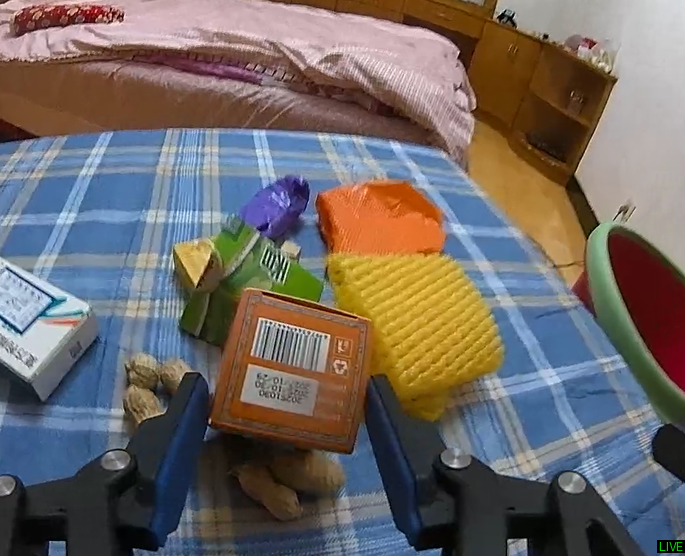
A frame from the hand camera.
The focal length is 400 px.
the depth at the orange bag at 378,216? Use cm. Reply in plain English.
Looking through the camera, the orange bag at 378,216 is about 27.4 cm away.
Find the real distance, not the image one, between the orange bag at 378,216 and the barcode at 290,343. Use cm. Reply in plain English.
From the orange bag at 378,216 to the barcode at 290,343 it is 17.4 cm.
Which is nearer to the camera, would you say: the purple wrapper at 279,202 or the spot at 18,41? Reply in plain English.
For the purple wrapper at 279,202 versus the spot at 18,41, closer to the camera is the purple wrapper at 279,202.
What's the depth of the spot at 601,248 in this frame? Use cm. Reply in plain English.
Relative to the camera, the spot at 601,248 sits at a depth of 31.9 cm.
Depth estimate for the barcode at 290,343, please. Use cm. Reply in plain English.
Relative to the camera, the barcode at 290,343 sits at a depth of 11.6 cm.
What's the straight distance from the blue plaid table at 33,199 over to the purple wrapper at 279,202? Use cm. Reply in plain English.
The real-world distance between the blue plaid table at 33,199 and the purple wrapper at 279,202 is approximately 19.0 cm.
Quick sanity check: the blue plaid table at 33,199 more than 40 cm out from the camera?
nope
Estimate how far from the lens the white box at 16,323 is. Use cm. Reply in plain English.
From the lens, the white box at 16,323 is about 14.0 cm away.
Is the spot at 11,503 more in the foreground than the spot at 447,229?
yep
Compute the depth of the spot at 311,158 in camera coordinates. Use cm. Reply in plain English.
The camera is separated from the spot at 311,158 by 36.2 cm.
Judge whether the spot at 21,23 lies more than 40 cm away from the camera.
yep
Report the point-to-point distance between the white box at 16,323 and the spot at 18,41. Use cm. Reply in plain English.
A string stretched from the white box at 16,323 to the spot at 18,41 would measure 154.0 cm.
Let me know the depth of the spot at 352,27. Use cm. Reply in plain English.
The spot at 352,27 sits 154.9 cm from the camera.
